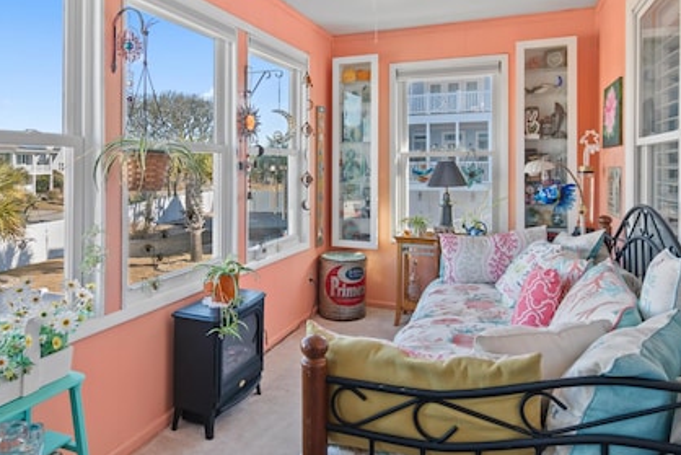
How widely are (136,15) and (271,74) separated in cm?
148

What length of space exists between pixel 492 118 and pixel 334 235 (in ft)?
6.19

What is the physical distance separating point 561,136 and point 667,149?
1.84 metres

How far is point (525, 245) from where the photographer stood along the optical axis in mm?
3473

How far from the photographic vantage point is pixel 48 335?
67.6 inches

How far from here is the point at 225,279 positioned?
102 inches

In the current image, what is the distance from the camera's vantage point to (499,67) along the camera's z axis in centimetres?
410

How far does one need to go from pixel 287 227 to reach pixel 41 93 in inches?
96.3

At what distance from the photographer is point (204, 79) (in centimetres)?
292

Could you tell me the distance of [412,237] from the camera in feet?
13.8

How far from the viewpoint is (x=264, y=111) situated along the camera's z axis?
3633 millimetres

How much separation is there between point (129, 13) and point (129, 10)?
0.05ft

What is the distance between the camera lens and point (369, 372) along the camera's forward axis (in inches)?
50.0

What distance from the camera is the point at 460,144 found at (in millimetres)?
4339

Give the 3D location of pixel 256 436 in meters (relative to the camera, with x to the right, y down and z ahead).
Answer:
(-0.44, 1.09, 2.54)

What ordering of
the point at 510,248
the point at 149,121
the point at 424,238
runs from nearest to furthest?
the point at 149,121 < the point at 510,248 < the point at 424,238

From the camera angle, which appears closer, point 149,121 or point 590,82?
point 149,121

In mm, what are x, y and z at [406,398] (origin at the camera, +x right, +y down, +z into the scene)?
(170, 435, 1231)

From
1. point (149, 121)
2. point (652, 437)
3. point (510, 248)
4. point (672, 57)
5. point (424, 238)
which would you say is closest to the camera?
point (652, 437)

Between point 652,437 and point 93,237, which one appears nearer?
point 652,437

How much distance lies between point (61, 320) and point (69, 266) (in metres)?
0.49

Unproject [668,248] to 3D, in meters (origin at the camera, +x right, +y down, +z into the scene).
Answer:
(1.36, 0.08, 1.94)

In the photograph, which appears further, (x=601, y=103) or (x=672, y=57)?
(x=601, y=103)
